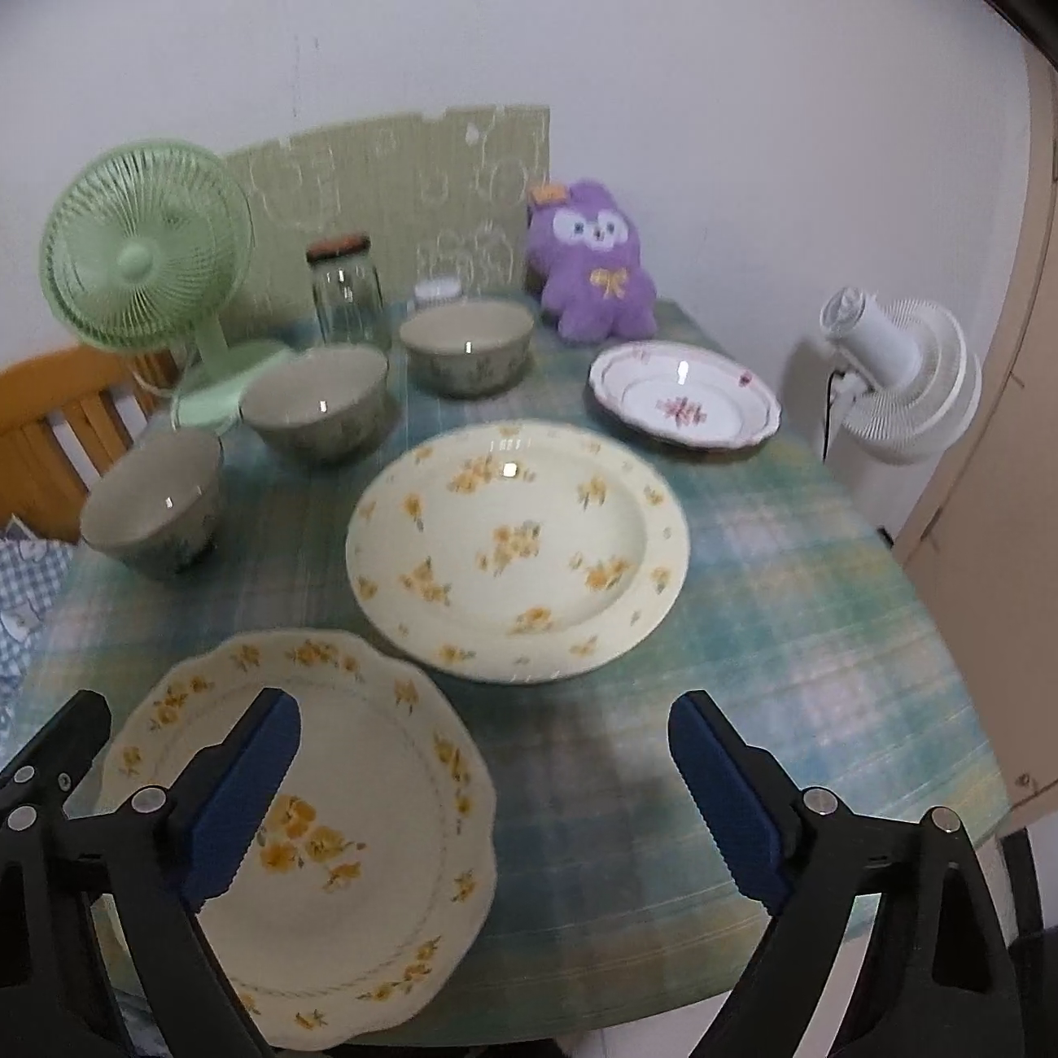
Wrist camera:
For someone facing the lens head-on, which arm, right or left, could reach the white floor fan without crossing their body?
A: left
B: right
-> A
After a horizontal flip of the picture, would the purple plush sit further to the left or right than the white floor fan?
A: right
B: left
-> A
